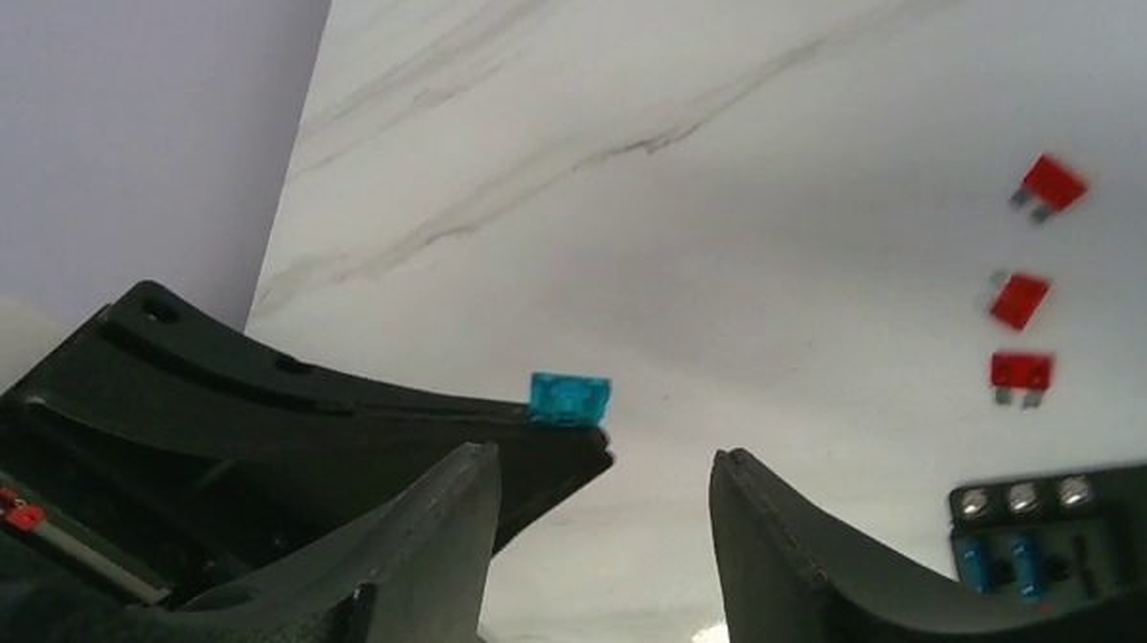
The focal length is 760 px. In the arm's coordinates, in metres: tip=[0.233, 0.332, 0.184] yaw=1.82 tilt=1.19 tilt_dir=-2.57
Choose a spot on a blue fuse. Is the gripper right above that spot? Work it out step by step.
Blue fuse: pixel (563, 400)
Going straight down, the gripper lands at: (895, 490)
Error right in the picture ≈ -0.023 m
Error up in the picture ≈ 0.017 m
Picture right, in the arm's axes = (cos(yaw), sin(yaw)) = (cos(1.82), sin(1.82)) = (-0.247, 0.969)
Picture up, in the arm's axes = (-sin(yaw), cos(yaw)) = (-0.969, -0.247)
Move = error right × picture right + error up × picture up = -0.023 × (-0.247, 0.969) + 0.017 × (-0.969, -0.247) = (-0.011, -0.026) m
Goal = tip + move = (0.233, 0.332) + (-0.011, -0.026) = (0.222, 0.306) m
Distance to move = √((-0.011)² + (-0.026)²) = 0.028 m
Lined up (within 0.02 m)? 0.028 ≥ 0.02, so no
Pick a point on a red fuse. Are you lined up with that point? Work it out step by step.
Red fuse: pixel (1023, 372)
Going straight down, the gripper lands at: (895, 490)
Error right in the picture ≈ 0.048 m
Error up in the picture ≈ 0.038 m
Picture right, in the arm's axes = (cos(yaw), sin(yaw)) = (cos(1.82), sin(1.82)) = (-0.247, 0.969)
Picture up, in the arm's axes = (-sin(yaw), cos(yaw)) = (-0.969, -0.247)
Move = error right × picture right + error up × picture up = 0.048 × (-0.247, 0.969) + 0.038 × (-0.969, -0.247) = (-0.049, 0.037) m
Goal = tip + move = (0.233, 0.332) + (-0.049, 0.037) = (0.184, 0.369) m
Distance to move = √((-0.049)² + 0.037²) = 0.061 m
Lined up (within 0.02 m)? 0.061 ≥ 0.02, so no
